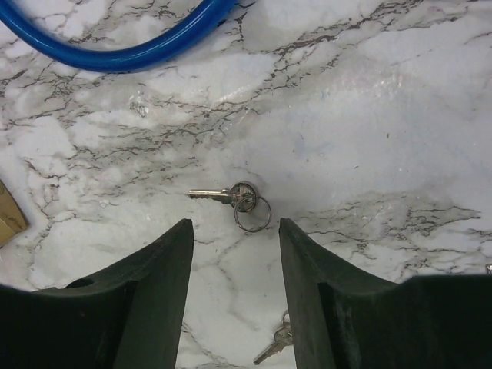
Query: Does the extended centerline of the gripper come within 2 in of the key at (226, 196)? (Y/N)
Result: Y
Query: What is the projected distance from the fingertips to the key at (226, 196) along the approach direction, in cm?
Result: Still 3.6 cm.
